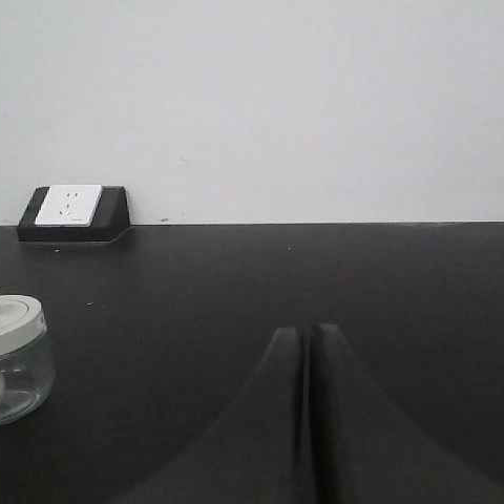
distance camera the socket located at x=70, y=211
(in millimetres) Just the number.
828

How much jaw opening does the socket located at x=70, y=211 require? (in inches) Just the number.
3.6

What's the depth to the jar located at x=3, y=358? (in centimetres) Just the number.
38.2

